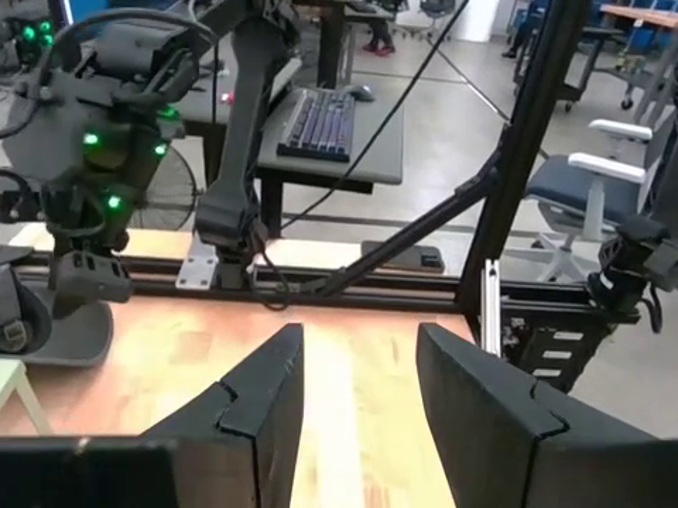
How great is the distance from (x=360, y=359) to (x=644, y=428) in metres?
1.589

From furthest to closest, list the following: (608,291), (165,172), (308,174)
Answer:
(165,172), (308,174), (608,291)

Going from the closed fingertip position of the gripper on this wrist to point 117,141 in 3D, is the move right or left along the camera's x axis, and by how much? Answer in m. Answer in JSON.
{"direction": "left", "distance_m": 0.174}

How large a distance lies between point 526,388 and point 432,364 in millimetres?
24

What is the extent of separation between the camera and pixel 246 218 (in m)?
0.616

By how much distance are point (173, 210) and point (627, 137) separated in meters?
2.129

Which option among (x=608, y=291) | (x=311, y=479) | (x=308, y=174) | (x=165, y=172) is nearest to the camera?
(x=311, y=479)

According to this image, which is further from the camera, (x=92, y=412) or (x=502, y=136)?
(x=502, y=136)

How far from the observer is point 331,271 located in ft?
2.445

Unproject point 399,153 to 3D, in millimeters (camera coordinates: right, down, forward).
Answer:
(139, -236, 1082)

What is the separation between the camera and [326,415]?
54.1 cm

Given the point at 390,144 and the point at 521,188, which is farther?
the point at 390,144

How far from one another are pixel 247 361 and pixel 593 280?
2.693 ft

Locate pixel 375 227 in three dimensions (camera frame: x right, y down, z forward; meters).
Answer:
(0.193, -0.143, 2.530)

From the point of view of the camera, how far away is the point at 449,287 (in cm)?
75.8

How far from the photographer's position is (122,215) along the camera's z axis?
15.38 inches

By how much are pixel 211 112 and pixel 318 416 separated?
0.702 metres

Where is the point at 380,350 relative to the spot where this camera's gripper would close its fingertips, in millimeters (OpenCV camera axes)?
(52, 115, 531)

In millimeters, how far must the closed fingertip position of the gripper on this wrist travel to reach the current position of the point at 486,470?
43

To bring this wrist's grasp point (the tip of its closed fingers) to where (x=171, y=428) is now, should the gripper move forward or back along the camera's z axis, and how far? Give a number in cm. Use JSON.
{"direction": "back", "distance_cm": 5.0}

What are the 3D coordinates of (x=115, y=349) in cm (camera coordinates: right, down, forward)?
(-29.4, 12.5, 58.2)

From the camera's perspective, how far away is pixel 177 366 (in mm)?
573

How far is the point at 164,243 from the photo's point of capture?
0.783 metres

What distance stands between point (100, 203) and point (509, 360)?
67.3 cm

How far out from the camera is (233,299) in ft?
2.252

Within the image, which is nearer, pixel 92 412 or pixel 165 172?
pixel 92 412

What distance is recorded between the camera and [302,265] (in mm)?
781
